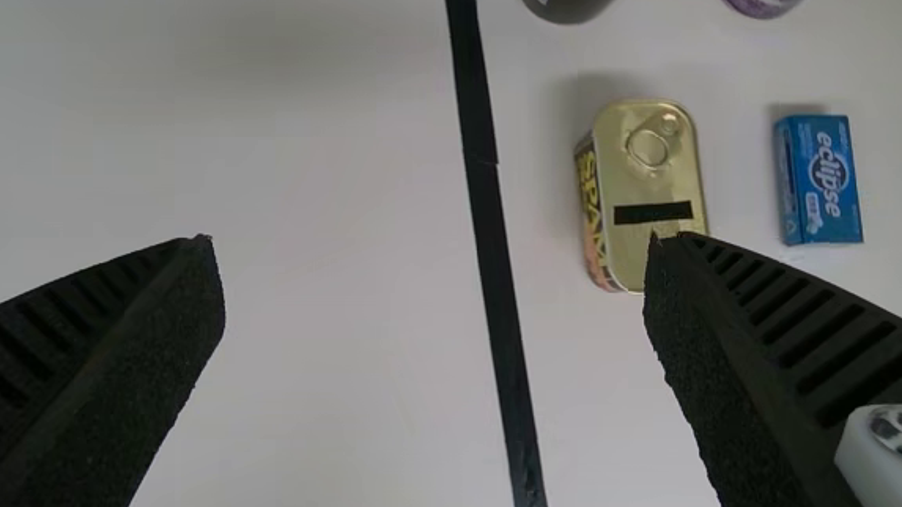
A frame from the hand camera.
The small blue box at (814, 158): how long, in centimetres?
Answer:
About 7.5 cm.
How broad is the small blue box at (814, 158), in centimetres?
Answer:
About 4.3 cm.
